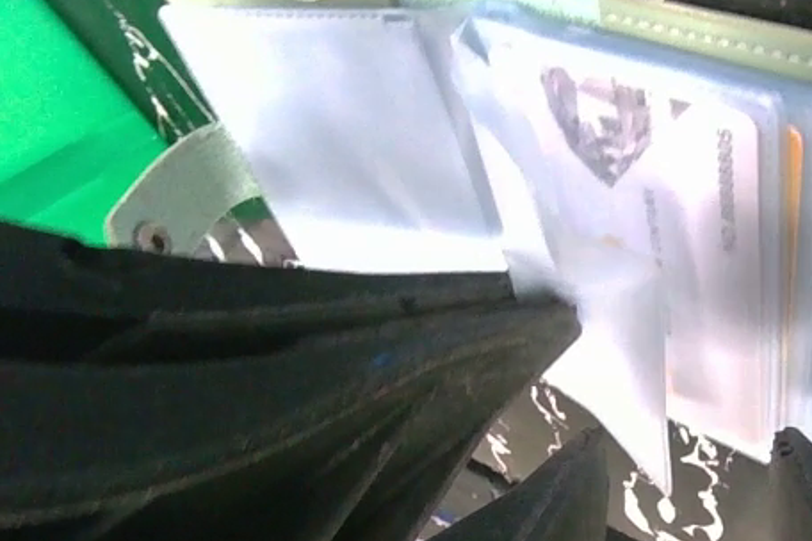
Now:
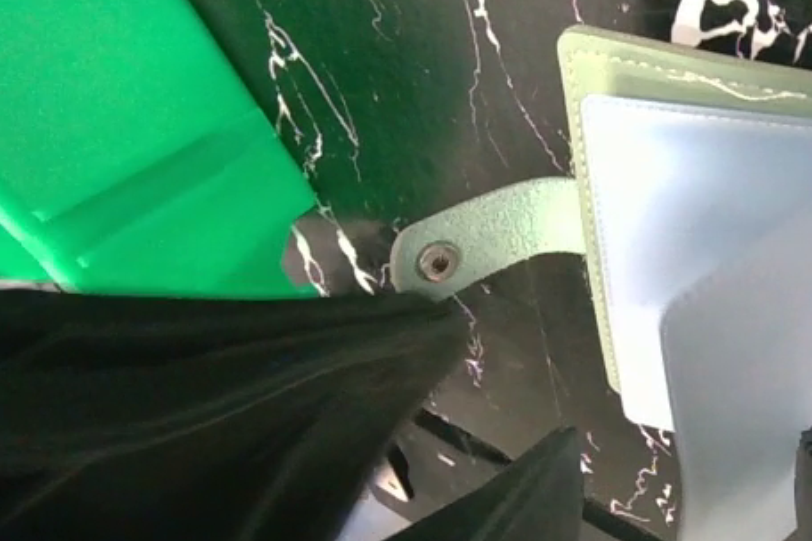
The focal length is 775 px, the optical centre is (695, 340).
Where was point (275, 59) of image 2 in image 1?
[138, 61]
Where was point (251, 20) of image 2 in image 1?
[107, 22]
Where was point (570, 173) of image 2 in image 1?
hidden
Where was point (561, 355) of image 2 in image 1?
hidden
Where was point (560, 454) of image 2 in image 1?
on the gripper
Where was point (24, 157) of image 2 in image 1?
out of view
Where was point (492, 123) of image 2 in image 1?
hidden
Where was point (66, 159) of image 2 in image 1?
out of view
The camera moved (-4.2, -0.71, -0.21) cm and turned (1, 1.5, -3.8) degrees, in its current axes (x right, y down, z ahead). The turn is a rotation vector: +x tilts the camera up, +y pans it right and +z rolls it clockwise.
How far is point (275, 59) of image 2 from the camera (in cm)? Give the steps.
In image 1: (138, 61)
Lens distortion: too large to triangulate
Depth by eye ~ 22.9 cm
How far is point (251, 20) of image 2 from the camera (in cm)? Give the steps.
In image 1: (107, 22)
Lens distortion: too large to triangulate
Depth by eye ~ 22.3 cm
